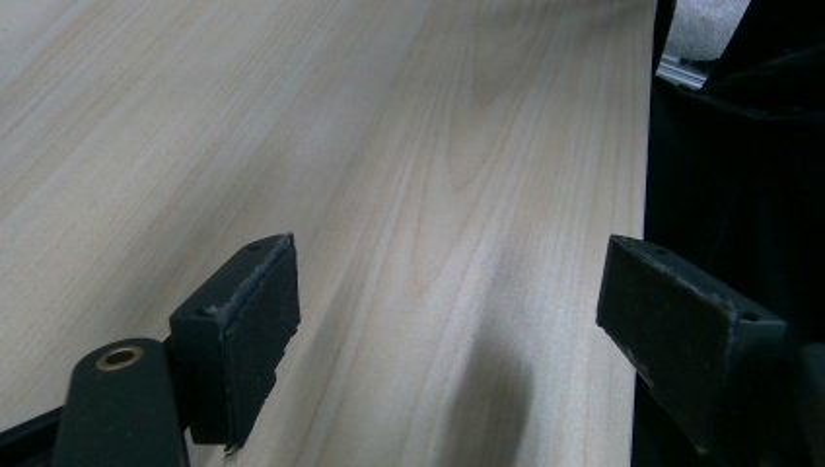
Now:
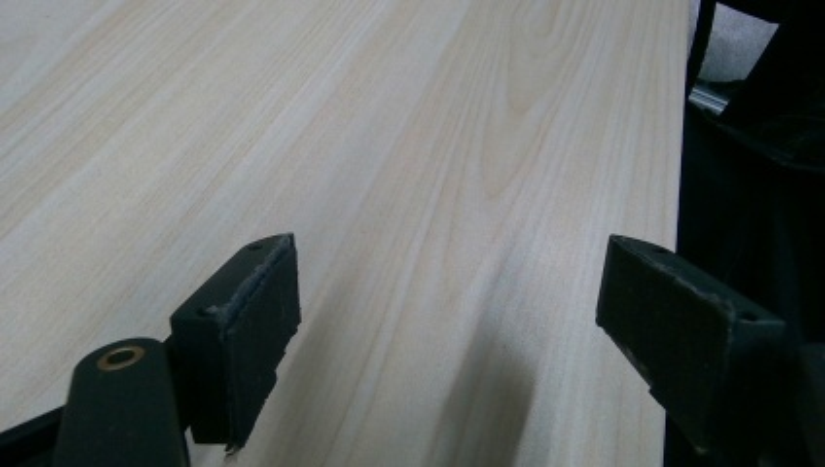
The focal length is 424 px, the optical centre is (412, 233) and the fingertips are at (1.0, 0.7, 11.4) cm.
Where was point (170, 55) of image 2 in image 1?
[132, 64]
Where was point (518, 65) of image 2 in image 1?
[483, 55]
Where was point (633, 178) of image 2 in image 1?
[600, 162]
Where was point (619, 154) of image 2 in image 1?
[586, 140]
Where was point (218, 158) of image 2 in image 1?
[184, 165]
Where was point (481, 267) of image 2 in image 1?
[448, 260]
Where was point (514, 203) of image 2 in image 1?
[481, 194]
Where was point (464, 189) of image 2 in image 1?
[431, 183]
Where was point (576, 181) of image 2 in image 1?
[544, 169]
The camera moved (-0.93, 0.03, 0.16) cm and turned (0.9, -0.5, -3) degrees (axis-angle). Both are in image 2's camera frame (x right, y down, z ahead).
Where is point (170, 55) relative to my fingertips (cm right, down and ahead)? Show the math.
Same point in image 1: (132, 64)
Lens distortion: small
With the camera's turn undone = (132, 64) rotated by (-0.9, 0.5, 3) degrees = (148, 58)
Parallax in x = 148 − 170 = -22 px
Pixels from centre = 148 − 412 = -264 px
Depth = (focal length × move right − pixels from centre × move ahead) / parallax = (424 × (-0.93) − (-264) × 0.16) / (-22) = (-394.32 − (-42.24)) / (-22) = -352.08 / (-22) = 16.0 cm
Right of the camera ≈ -9.3 cm
Down from the camera ≈ -6.8 cm
Offset = (right, down, depth) − fingertips = (-9.3, -6.8, 16.0) − (1.0, 0.7, 11.4) = (-10.3, -7.5, 4.6) cm
Between the fingers? no
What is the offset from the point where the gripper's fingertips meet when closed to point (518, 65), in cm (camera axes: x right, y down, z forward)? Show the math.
Same point in image 1: (483, 55)
Lens distortion: small
With the camera's turn undone = (483, 55) rotated by (-0.9, 0.5, 3) degrees = (495, 67)
Parallax in x = 495 − 518 = -23 px
Pixels from centre = 495 − 412 = 83 px
Depth = (focal length × move right − pixels from centre × move ahead) / parallax = (424 × (-0.93) − 83 × 0.16) / (-23) = (-394.32 − 13.28) / (-23) = -407.6 / (-23) = 17.7 cm
Right of the camera = (x − centre x) × depth / focal length = (518 − 412) × 17.7 / 424 = 4.4 cm
Down from the camera = (y − centre y) × depth / focal length = (65 − 233) × 17.7 / 424 = -7.0 cm
Offset = (right, down, depth) − fingertips = (4.4, -7.0, 17.7) − (1.0, 0.7, 11.4) = (3.4, -7.7, 6.3) cm
Between the fingers? no
